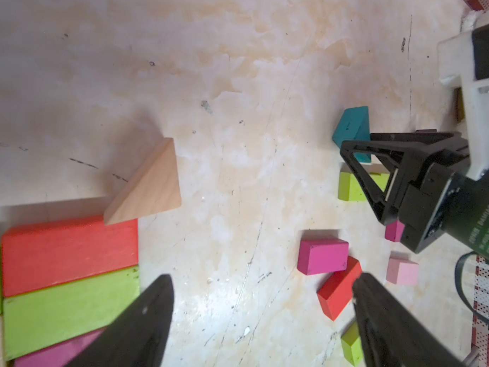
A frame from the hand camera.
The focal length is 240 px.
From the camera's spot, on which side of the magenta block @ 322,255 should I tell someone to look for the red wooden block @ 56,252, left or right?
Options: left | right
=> left
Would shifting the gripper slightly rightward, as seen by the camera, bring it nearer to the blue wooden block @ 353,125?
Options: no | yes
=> yes
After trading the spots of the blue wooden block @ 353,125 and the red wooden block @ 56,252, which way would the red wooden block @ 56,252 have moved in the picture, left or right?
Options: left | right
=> right
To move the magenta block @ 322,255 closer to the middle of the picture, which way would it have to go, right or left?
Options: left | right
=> left
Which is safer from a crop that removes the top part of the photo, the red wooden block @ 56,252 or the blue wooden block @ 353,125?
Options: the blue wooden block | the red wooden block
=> the red wooden block
